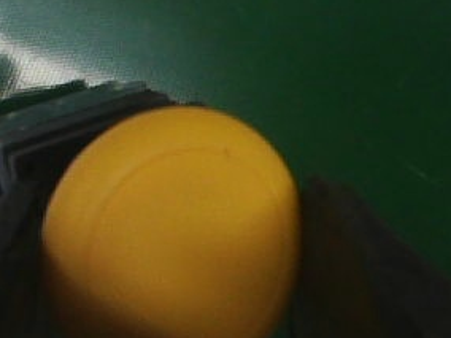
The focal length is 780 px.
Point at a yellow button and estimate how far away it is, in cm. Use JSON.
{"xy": [170, 234], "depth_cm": 10.8}
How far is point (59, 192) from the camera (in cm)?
11.3
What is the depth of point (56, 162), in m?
0.15
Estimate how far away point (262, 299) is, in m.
0.11
